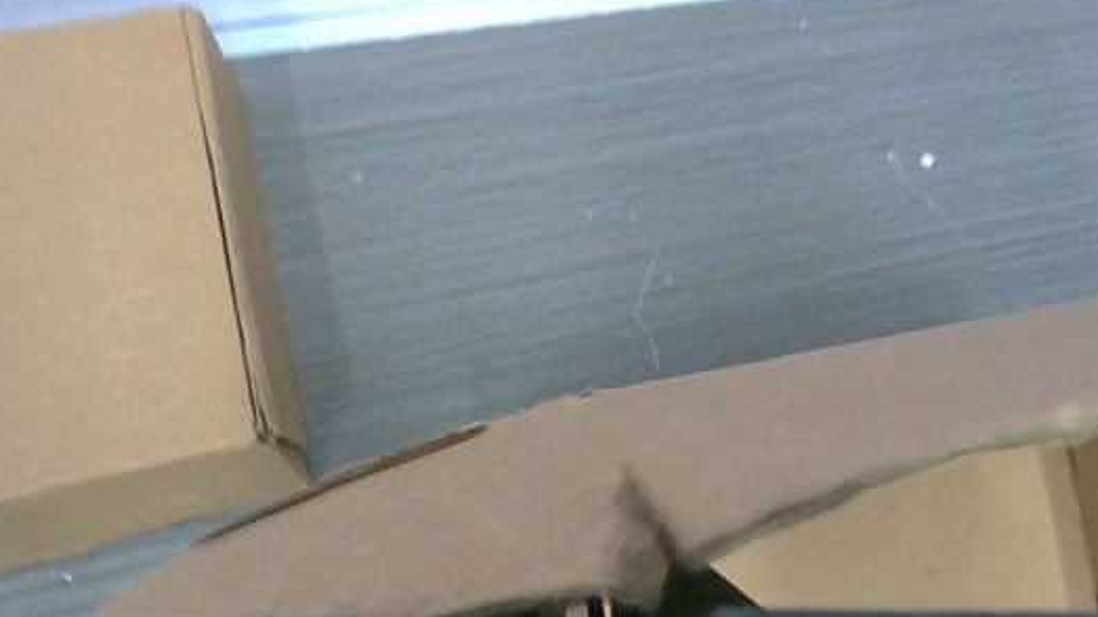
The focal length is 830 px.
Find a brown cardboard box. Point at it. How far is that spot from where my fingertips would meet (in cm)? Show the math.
Where the fingertips would meet: pixel (580, 485), depth ≈ 14.9 cm
Brown cardboard box: pixel (110, 397), depth ≈ 29.1 cm
Forward = object depth - fingertip depth = 29.1 - 14.9 = 14.2 cm
Right of the fingertips ≈ -17.0 cm
Down from the fingertips ≈ -1.5 cm
Straight-line distance = √(forward² + right² + down²) = √(14.2² + (-17.0)² + (-1.5)²) = 22.2 cm
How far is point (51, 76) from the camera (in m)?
0.313
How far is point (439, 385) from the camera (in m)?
0.367
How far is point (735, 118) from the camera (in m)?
0.411
